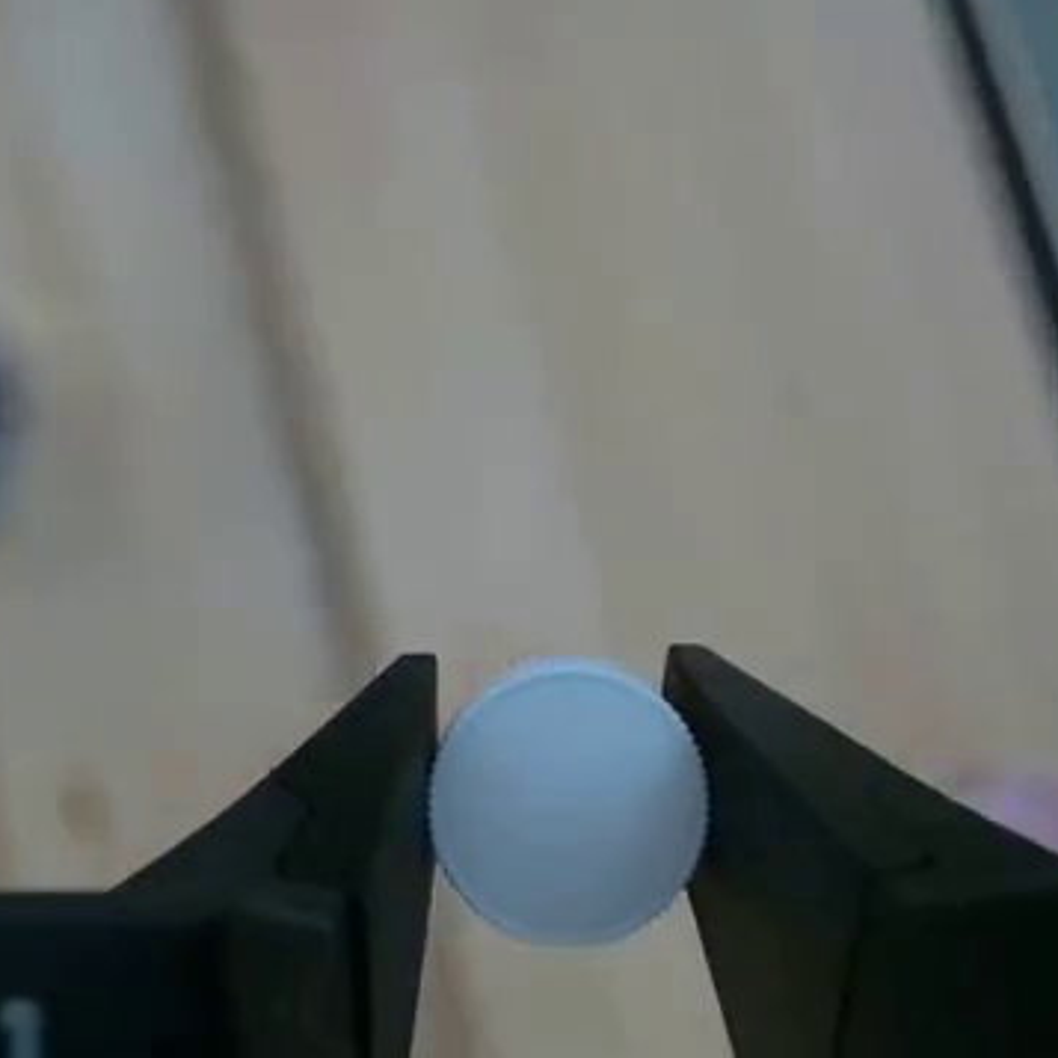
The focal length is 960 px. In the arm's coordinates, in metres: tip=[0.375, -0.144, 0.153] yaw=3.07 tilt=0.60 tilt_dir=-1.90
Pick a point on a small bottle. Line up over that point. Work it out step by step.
Small bottle: pixel (564, 798)
Going straight down, the gripper lands at: (534, 693)
Offset right in the image ≈ -0.003 m
Offset up in the image ≈ -0.010 m
Image right, in the arm's axes = (cos(yaw), sin(yaw)) = (cos(3.07), sin(3.07)) = (-0.997, 0.072)
Image up, in the arm's axes = (-sin(yaw), cos(yaw)) = (-0.072, -0.997)
Move = offset right × image right + offset up × image up = -0.003 × (-0.997, 0.072) + (-0.010) × (-0.072, -0.997) = (0.004, 0.010) m
Target = tip + move = (0.375, -0.144) + (0.004, 0.010) = (0.379, -0.134) m
Distance to move = √(0.004² + 0.010²) = 0.011 m
Lined up already (within 0.02 m)? 0.011 < 0.02, so yes
